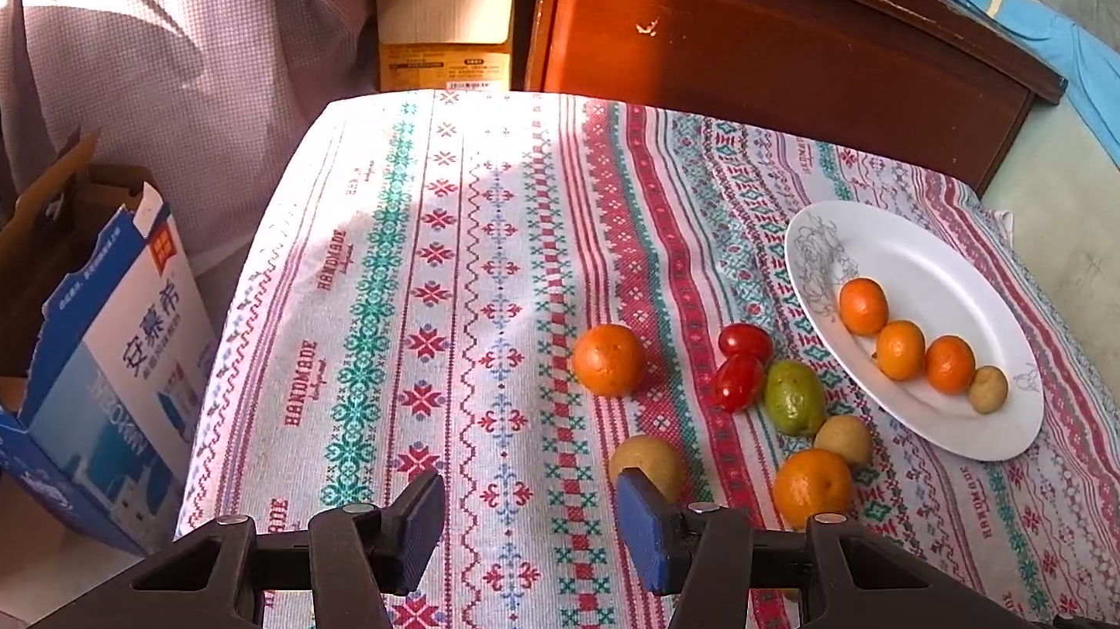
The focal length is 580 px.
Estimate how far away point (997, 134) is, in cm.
38.1
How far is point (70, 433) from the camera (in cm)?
31.5
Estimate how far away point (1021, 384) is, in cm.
26.6
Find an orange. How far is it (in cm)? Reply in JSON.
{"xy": [610, 362], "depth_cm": 22.4}
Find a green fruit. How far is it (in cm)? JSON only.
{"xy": [791, 390], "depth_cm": 22.6}
